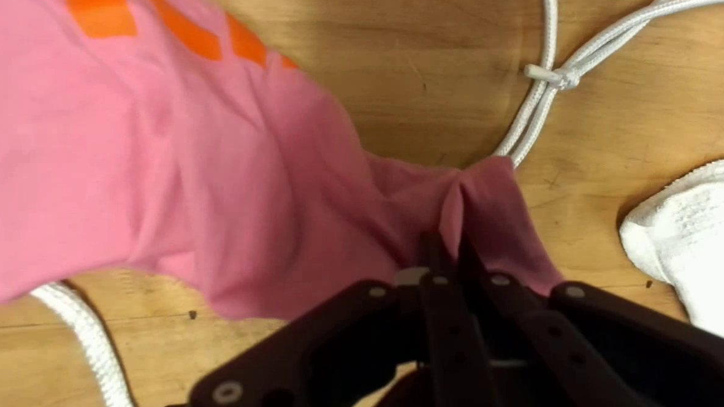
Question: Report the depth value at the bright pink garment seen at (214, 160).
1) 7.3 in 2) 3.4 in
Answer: 1)

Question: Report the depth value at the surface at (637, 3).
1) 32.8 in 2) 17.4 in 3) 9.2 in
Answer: 3)

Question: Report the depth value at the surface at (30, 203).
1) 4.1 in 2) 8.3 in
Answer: 2)

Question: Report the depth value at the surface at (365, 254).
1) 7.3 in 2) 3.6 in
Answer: 1)

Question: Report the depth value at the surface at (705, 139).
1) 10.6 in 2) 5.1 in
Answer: 1)

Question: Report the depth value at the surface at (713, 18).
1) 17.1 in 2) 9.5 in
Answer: 2)

